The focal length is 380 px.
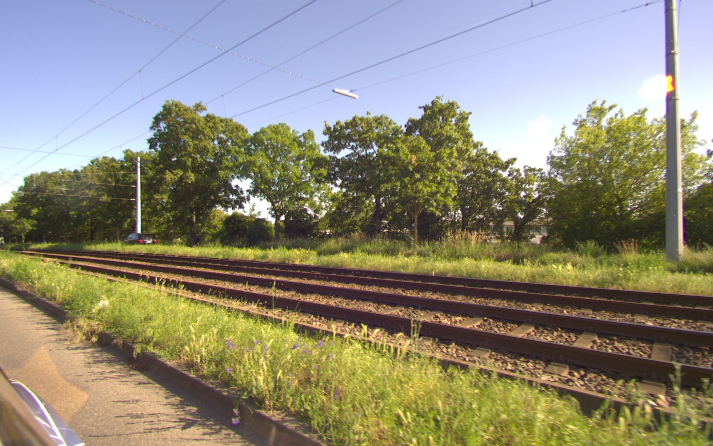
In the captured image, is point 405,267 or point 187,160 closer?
point 405,267

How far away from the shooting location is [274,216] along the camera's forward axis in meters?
36.0

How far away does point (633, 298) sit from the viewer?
6.95 metres

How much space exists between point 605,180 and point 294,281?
17.9m

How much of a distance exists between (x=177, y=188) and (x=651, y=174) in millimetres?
35223

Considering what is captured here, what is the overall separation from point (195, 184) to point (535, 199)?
26603mm

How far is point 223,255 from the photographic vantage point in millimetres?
18235

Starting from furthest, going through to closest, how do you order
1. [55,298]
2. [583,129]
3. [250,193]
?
[250,193] → [583,129] → [55,298]

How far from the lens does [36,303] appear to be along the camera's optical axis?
7.63 m

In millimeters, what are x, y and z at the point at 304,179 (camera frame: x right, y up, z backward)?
(-5026, 4081, -36524)

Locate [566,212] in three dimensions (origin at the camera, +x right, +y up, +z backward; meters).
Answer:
(12.35, 0.57, -22.72)

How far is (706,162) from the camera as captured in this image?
20714 millimetres

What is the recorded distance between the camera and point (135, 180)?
154 ft

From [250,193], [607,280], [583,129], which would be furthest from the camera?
[250,193]

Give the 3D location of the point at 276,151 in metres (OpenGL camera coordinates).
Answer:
(-7.45, 6.43, -34.94)

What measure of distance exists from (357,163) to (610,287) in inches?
907

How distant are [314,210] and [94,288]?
3770cm

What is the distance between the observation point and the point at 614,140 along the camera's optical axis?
20916mm

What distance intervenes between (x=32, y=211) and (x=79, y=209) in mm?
13701

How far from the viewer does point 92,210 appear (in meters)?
58.4

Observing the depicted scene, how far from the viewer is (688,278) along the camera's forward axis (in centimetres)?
756

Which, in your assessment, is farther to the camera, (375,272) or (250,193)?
(250,193)

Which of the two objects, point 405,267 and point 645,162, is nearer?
point 405,267
